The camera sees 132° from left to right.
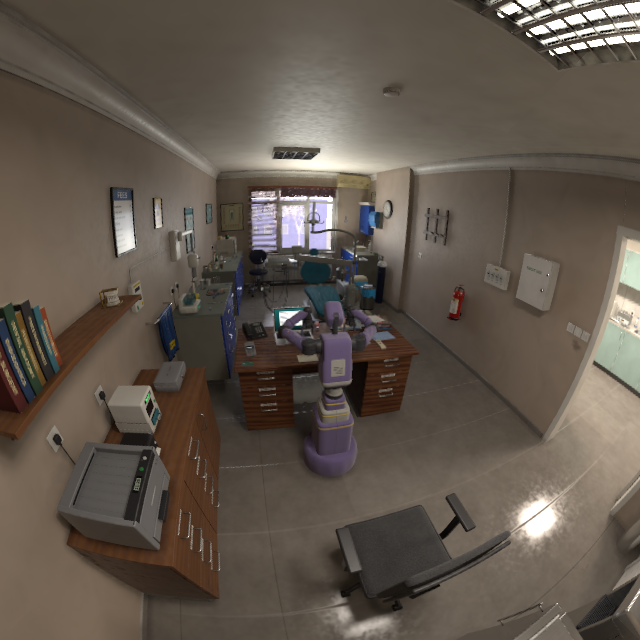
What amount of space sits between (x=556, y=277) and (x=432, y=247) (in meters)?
2.211

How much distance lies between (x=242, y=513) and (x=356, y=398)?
4.781ft

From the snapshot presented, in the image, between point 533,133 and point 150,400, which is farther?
point 533,133

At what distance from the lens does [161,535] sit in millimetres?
701

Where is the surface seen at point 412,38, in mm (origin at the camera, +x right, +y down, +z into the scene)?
(387, -1177, 680)

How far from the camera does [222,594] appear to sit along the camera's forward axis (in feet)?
3.178

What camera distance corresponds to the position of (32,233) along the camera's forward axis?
621 mm

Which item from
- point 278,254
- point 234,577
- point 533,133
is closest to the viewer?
point 234,577

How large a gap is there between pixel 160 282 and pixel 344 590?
2741 millimetres

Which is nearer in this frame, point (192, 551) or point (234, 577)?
point (192, 551)

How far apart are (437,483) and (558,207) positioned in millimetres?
2646

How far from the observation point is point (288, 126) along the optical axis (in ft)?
7.231

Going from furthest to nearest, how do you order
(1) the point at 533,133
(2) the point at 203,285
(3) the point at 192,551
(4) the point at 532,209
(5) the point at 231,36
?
(2) the point at 203,285 > (4) the point at 532,209 > (1) the point at 533,133 > (3) the point at 192,551 > (5) the point at 231,36

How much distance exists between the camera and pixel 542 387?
6.863 ft

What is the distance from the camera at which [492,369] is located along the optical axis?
284.1 cm

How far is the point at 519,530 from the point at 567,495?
0.678 metres

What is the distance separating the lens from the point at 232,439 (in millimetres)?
2203

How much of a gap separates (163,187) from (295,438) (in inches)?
104.24

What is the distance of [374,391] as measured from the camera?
2.355 metres

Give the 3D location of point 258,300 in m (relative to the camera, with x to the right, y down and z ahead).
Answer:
(-1.242, -0.394, 5.499)

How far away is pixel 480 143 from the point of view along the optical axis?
199.3 cm

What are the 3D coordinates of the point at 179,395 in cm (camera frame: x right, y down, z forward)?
(-85.6, 46.0, 149.9)

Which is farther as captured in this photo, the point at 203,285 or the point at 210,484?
the point at 203,285
